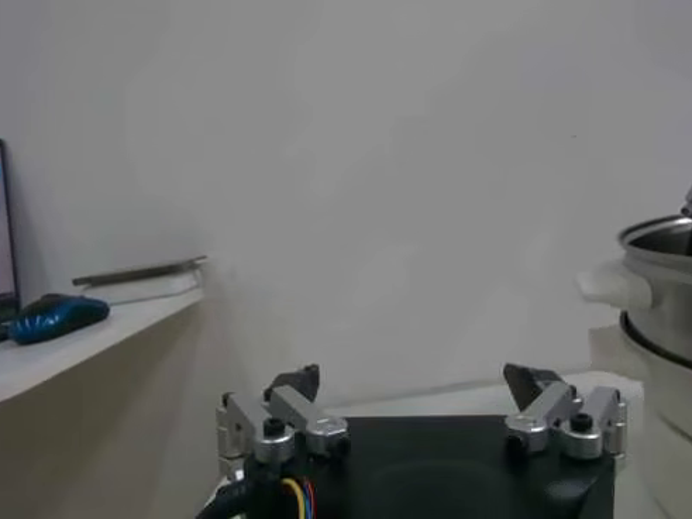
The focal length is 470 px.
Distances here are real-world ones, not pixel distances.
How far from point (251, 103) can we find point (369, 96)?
0.542ft

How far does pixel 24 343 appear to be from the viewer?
47.1 centimetres

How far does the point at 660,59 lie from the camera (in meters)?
0.565

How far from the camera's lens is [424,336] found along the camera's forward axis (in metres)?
0.665

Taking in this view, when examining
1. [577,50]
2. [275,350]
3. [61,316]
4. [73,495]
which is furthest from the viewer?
[73,495]

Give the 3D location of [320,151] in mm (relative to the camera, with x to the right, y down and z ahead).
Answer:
(-34, -149, 652)

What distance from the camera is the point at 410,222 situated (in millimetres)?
645

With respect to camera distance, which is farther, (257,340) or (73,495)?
(73,495)

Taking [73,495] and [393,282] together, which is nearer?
[393,282]

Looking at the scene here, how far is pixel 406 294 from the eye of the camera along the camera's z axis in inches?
26.00

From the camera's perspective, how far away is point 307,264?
0.677m

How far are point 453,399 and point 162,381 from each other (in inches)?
17.43

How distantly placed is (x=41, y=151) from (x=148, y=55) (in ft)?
0.710

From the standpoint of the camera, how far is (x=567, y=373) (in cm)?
63.6

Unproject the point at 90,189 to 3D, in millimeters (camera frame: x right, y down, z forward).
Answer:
(-372, -102, 713)

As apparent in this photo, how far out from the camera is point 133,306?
23.62 inches

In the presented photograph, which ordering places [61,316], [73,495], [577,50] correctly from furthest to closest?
[73,495], [577,50], [61,316]

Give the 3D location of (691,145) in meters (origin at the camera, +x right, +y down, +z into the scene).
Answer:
(0.453, -0.149, 0.572)

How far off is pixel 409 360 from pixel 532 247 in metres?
0.237

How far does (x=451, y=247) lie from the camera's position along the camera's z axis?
64.1 cm

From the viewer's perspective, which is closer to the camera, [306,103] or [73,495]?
[306,103]

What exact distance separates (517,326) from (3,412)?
817 millimetres

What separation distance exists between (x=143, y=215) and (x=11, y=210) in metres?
0.204
